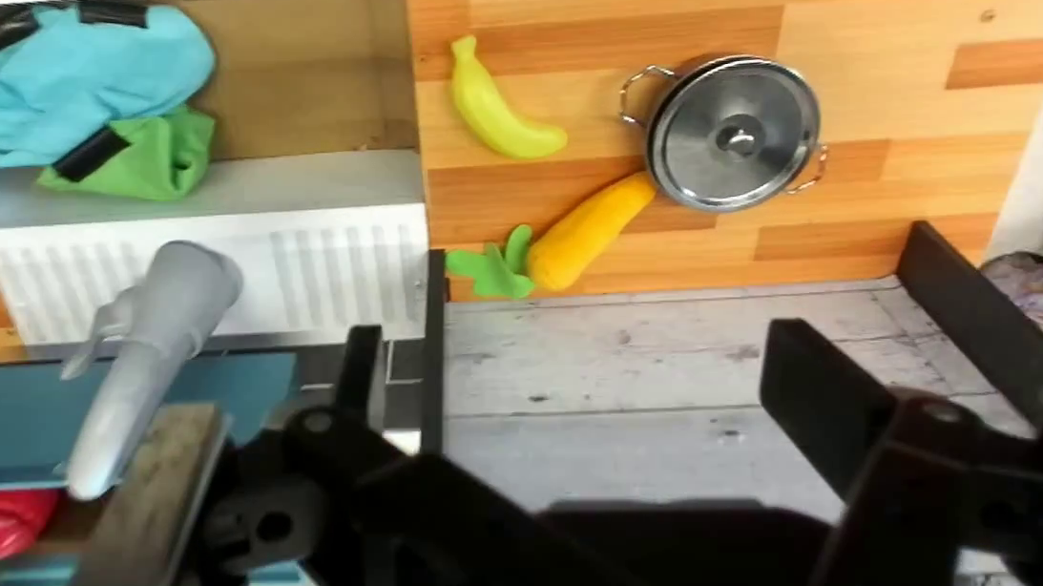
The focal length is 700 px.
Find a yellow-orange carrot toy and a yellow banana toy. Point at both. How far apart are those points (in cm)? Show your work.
Yellow-orange carrot toy: pixel (592, 232), depth: about 46.4 cm
Yellow banana toy: pixel (503, 121), depth: about 42.7 cm
Difference across the image: about 9.0 cm
Depth difference = 46.4 - 42.7 = 3.7 cm
Total distance = sqrt(difference across the image^2 + depth difference^2) = sqrt(9.0^2 + 3.7^2) = 9.7 cm
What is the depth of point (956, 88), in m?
0.436
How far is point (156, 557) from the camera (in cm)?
8.4
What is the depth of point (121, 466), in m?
0.393
